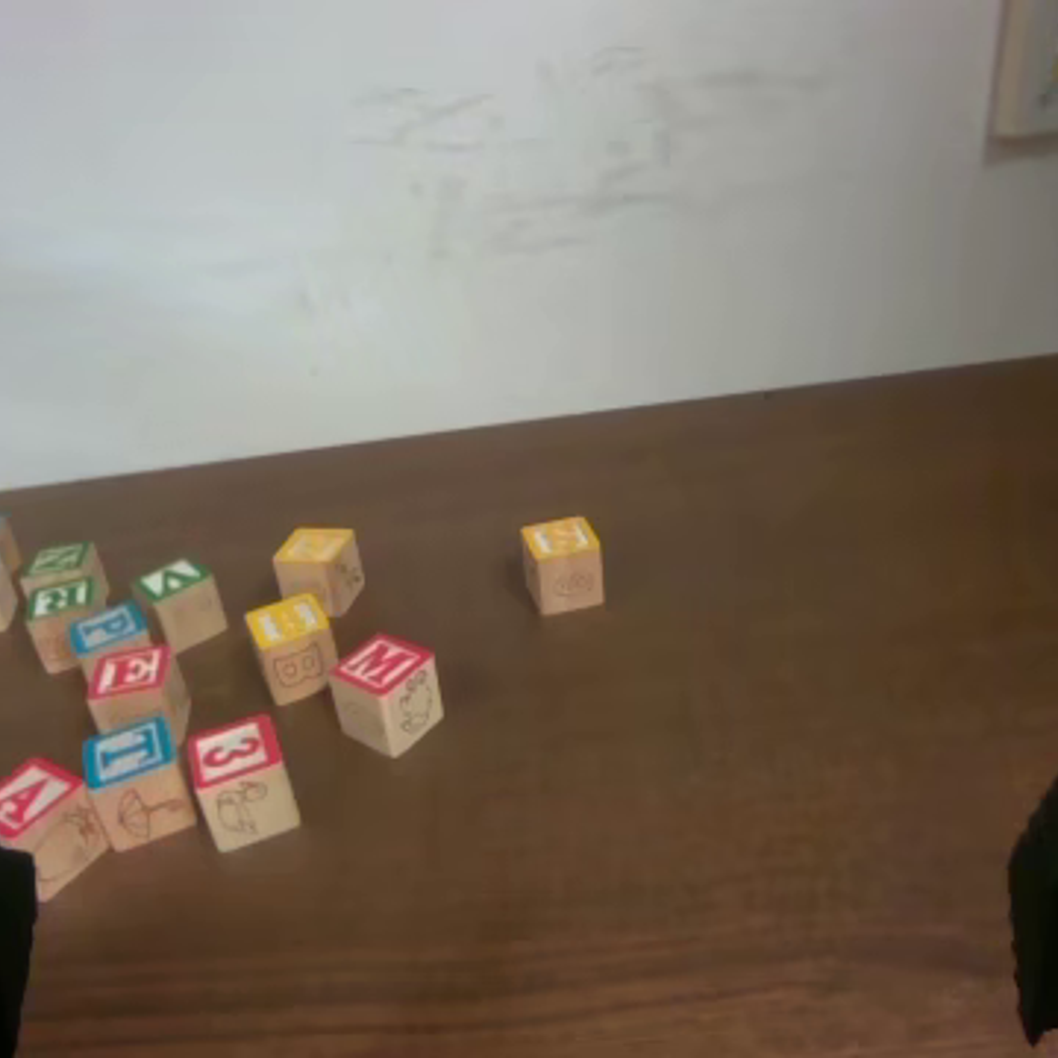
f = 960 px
Operator: I want a half-size crop that includes the block near (236, 765). Which half do I discard, right or left?
Robot: right
Operator: Drag the block near (236, 765) horizontally toward the nearest side edge of the frame. Which of its sides is at the back, left or right?
Robot: right
